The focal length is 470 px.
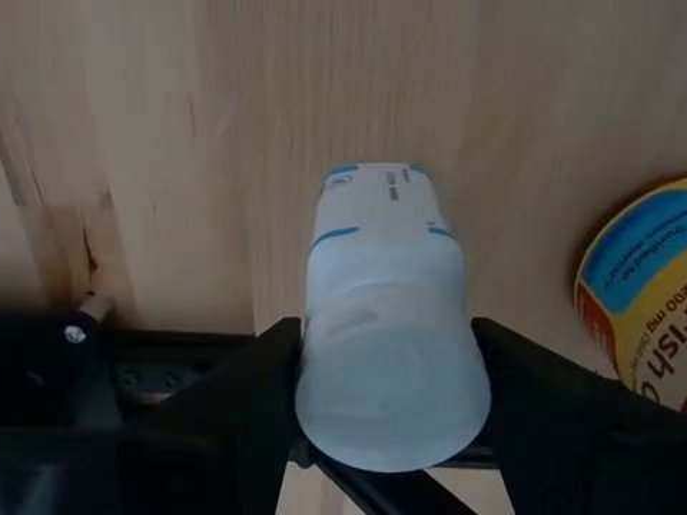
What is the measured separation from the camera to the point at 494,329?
9.7 cm

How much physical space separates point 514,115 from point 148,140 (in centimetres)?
14.7

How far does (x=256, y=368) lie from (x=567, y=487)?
0.051m

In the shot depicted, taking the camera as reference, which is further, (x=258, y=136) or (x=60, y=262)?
(x=60, y=262)

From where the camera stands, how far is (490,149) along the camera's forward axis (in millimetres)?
149

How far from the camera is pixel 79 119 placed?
0.194 m

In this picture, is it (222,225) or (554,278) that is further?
(222,225)

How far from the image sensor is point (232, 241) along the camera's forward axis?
0.220 metres

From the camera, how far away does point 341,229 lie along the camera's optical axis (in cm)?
10.8

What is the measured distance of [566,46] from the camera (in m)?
0.134

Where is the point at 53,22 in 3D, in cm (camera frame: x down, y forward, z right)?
(-9.0, 17.7, -11.1)

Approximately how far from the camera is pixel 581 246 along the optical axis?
0.164 m

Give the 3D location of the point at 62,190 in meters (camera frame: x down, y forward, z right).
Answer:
(-0.030, 0.210, -0.128)

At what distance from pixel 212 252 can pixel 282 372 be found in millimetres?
153

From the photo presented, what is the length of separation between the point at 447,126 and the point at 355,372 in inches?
3.61

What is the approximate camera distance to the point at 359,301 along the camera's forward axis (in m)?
0.091

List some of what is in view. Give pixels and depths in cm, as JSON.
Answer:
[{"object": "shelf", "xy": [216, 129], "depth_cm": 19.4}, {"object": "white bottle", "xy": [387, 345], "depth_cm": 8.5}]
